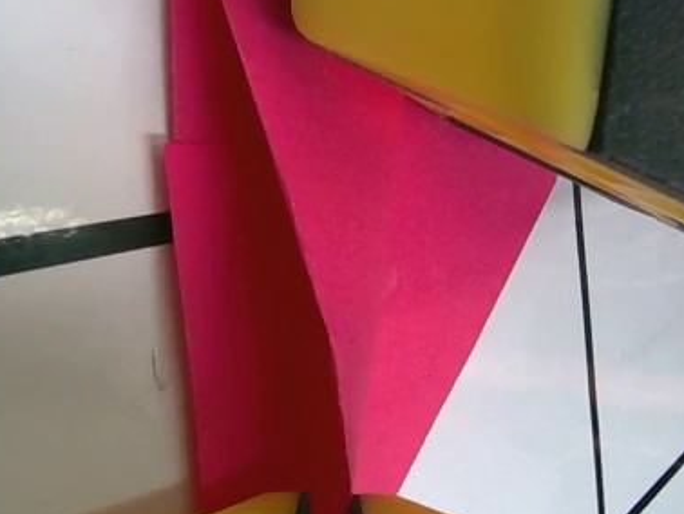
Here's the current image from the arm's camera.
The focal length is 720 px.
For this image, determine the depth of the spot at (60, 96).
8.0 centimeters.
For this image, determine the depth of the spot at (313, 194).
10.2 centimeters.
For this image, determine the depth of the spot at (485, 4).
6.8 centimeters.
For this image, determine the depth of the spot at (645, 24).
6.3 centimeters.
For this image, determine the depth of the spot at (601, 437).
18.4 centimeters.
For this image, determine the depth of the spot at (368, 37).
7.8 centimeters.
